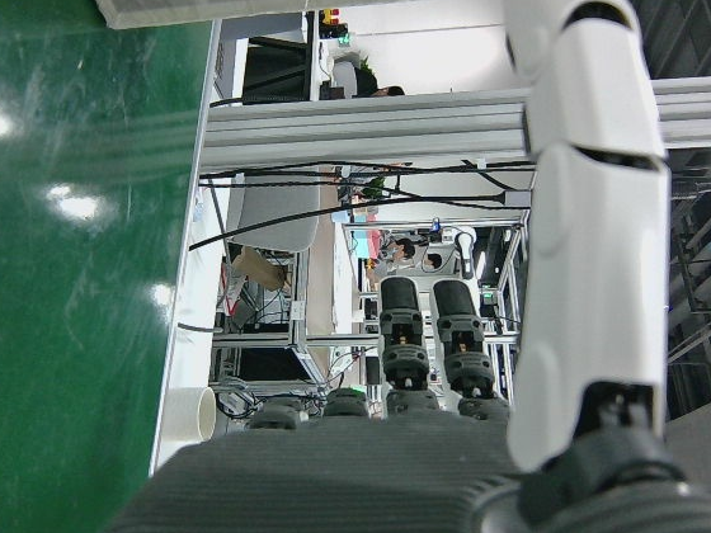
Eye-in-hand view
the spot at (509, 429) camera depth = 10 cm
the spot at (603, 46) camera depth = 12 cm
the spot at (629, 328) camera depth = 9 cm
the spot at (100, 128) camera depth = 26 cm
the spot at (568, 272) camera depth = 9 cm
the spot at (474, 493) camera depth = 10 cm
